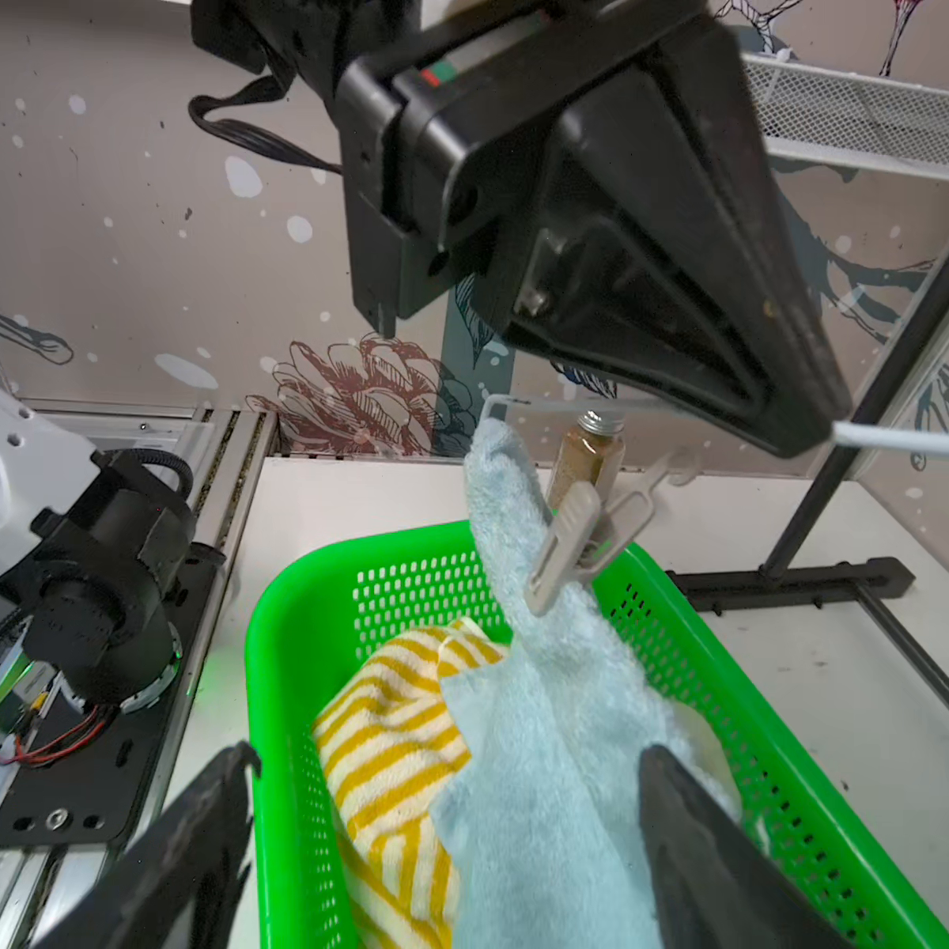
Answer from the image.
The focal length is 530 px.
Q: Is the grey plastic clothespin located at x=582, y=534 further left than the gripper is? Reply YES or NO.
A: NO
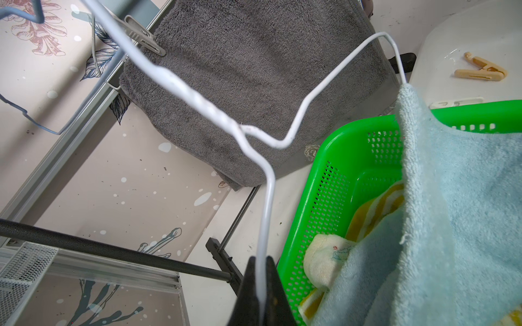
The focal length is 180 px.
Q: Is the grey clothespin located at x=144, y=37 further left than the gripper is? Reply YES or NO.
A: YES
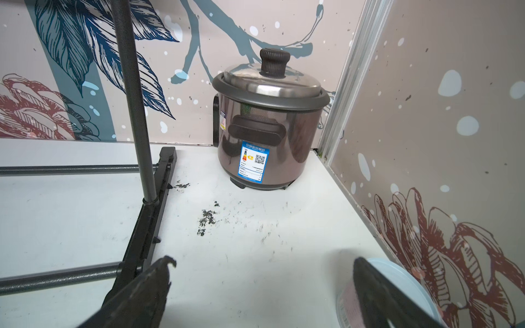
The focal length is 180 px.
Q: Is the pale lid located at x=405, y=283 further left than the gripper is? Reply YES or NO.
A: NO
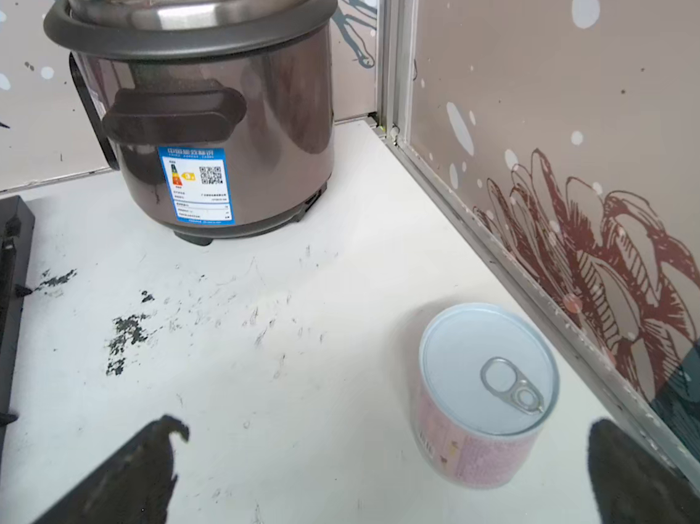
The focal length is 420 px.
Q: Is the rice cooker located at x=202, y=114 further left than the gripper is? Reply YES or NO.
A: YES
